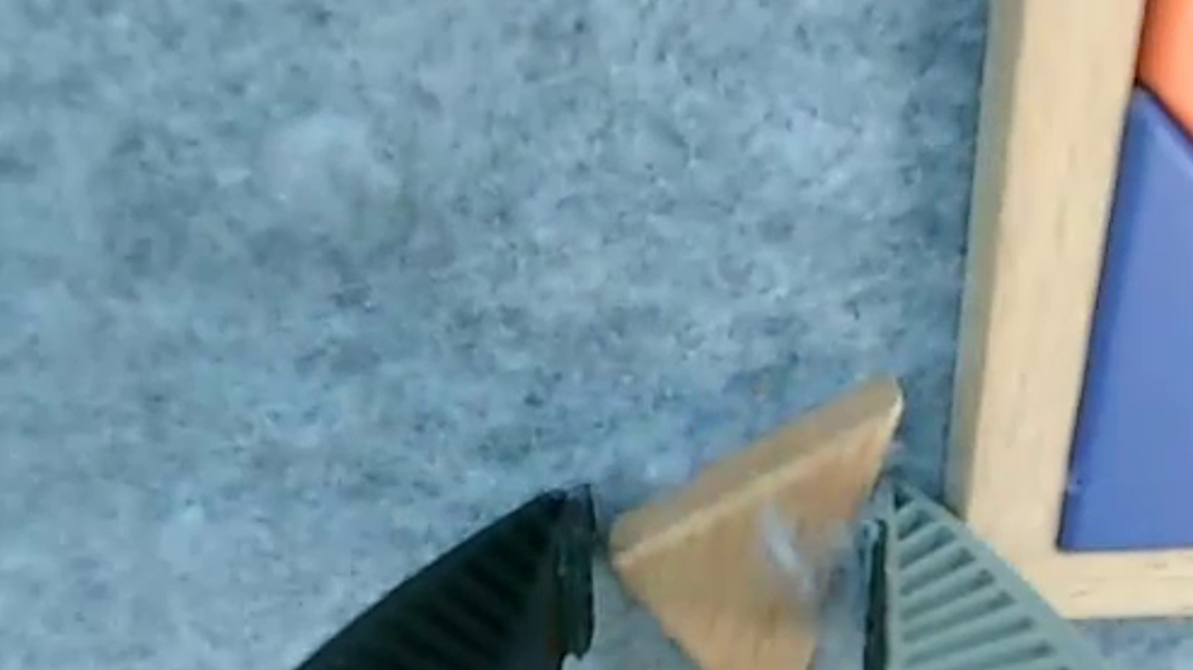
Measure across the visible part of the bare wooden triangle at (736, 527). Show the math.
Physical span: about 2.1 cm
Endpoints: (653, 497), (835, 564)
Span in pixels = sqrt((835 - 653)^2 + (564 - 497)^2) = 194 px
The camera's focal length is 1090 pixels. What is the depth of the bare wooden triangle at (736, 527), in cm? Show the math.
Distance from the camera = focal length * physical span / span in pixels = 1090 * 2.1 / 194 = 11.8 cm
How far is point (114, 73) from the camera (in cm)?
9.6
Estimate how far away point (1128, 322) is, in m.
0.101
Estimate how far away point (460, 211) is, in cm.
10.3
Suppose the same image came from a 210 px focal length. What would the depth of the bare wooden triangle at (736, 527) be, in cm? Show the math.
Distance from the camera = focal length * physical span / span in pixels = 210 * 2.1 / 194 = 2.3 cm
